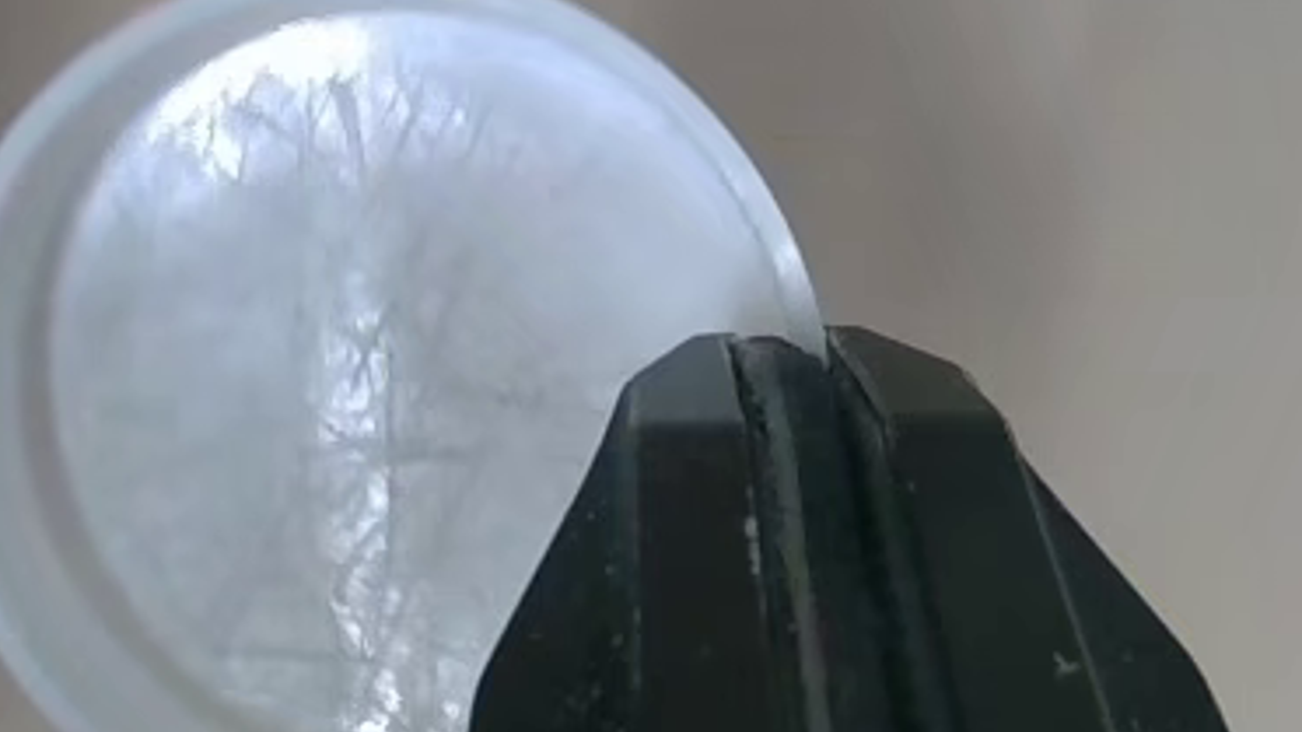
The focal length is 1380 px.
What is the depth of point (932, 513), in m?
0.068
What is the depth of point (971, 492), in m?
0.070
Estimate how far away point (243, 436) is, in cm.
11.1
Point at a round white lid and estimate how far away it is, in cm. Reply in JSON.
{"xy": [316, 274], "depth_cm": 11.2}
